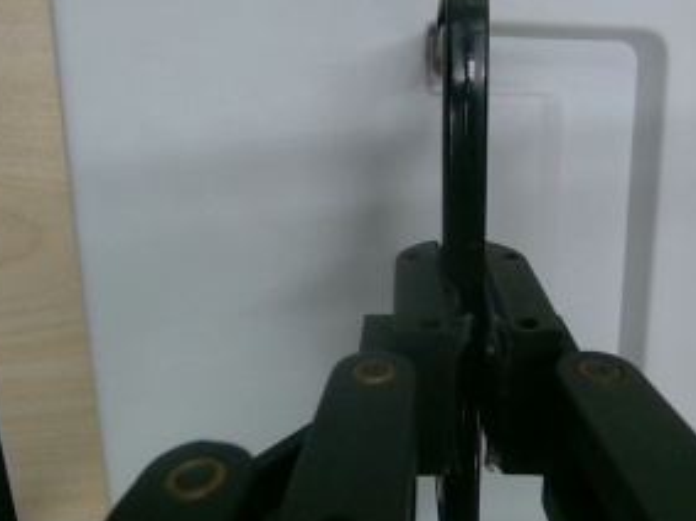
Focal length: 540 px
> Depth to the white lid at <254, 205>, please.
0.157 meters
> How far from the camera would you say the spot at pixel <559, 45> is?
0.147 meters
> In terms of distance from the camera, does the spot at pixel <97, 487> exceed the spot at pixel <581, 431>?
yes
